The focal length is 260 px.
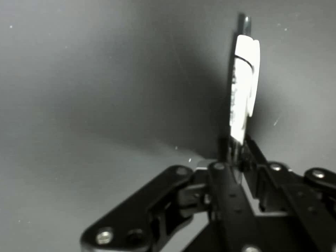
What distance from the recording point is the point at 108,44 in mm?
145

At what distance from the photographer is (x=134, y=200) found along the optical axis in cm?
10.2

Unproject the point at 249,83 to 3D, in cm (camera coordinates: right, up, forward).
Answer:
(4.8, 2.5, 14.9)

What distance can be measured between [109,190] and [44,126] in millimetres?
58

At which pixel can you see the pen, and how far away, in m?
(243, 87), 0.150 m

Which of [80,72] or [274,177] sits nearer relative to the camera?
[274,177]

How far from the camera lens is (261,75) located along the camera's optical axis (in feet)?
0.50

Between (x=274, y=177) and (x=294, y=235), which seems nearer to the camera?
(x=294, y=235)

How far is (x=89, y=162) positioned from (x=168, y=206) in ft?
0.26

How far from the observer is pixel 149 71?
151 mm

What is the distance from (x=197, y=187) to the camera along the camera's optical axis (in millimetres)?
119

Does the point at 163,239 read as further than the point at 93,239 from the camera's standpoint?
Yes

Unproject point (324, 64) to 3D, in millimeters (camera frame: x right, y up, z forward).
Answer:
(96, 38, 150)

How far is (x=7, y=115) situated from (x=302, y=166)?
19.4cm

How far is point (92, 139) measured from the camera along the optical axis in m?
0.17

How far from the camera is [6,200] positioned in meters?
0.18

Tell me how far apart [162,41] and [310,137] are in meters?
0.12

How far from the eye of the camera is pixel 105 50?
14.7 centimetres
